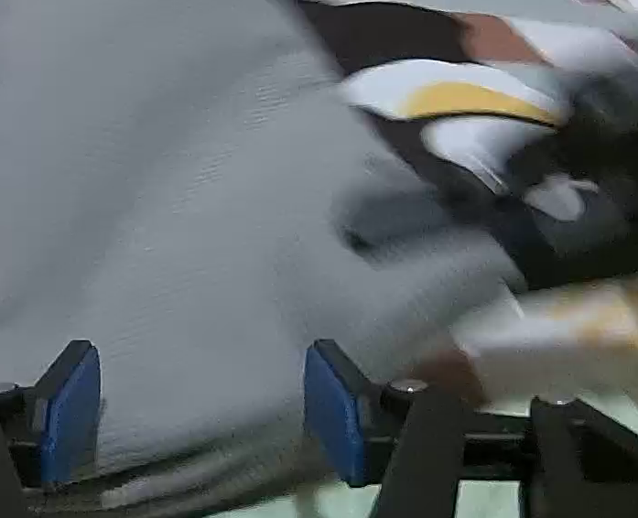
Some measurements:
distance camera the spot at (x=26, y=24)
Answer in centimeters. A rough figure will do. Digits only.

25

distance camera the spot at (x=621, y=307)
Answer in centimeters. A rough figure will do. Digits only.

32

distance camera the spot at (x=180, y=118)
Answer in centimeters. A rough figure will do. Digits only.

25

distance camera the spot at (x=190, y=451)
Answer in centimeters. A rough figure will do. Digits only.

18

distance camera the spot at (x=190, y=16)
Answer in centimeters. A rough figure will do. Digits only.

28

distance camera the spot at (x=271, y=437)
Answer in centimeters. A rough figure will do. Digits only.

19

